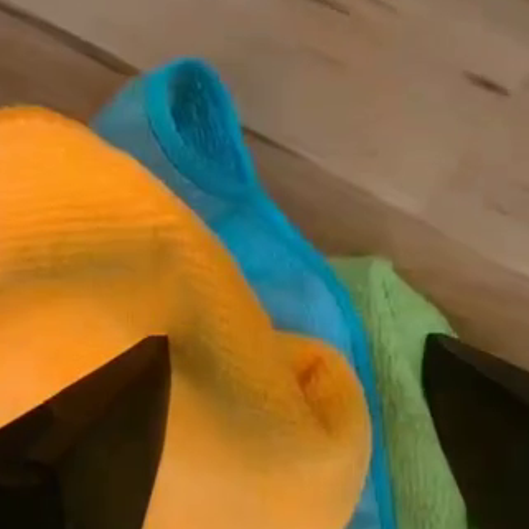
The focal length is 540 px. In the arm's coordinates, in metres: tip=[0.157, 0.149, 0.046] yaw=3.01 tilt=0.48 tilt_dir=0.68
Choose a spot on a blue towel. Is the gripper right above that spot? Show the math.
Blue towel: at (259, 233)
Where the gripper would land: (306, 358)
Error right in the picture: about -0.021 m
Error up in the picture: about 0.005 m
Picture right, in the arm's axes = (cos(yaw), sin(yaw)) = (cos(3.01), sin(3.01)) = (-0.991, 0.131)
Picture up, in the arm's axes = (-sin(yaw), cos(yaw)) = (-0.131, -0.991)
Move = error right * picture right + error up * picture up = -0.021 * (-0.991, 0.131) + 0.005 * (-0.131, -0.991) = (0.020, -0.008) m
Target = tip + move = (0.157, 0.149) + (0.020, -0.008) = (0.177, 0.141) m
Distance to move = sqrt(0.020^2 + (-0.008)^2) = 0.022 m
Lined up (within 0.02 m)? 0.022 >= 0.02, so no
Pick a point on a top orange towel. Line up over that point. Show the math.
Top orange towel: at (30, 266)
Where the gripper would land: (306, 358)
Error right in the picture: about -0.048 m
Error up in the picture: about 0.024 m
Picture right, in the arm's axes = (cos(yaw), sin(yaw)) = (cos(3.01), sin(3.01)) = (-0.991, 0.131)
Picture up, in the arm's axes = (-sin(yaw), cos(yaw)) = (-0.131, -0.991)
Move = error right * picture right + error up * picture up = -0.048 * (-0.991, 0.131) + 0.024 * (-0.131, -0.991) = (0.044, -0.030) m
Target = tip + move = (0.157, 0.149) + (0.044, -0.030) = (0.201, 0.119) m
Distance to move = sqrt(0.044^2 + (-0.030)^2) = 0.053 m
Already lined up (within 0.02 m)? 0.053 >= 0.02, so no
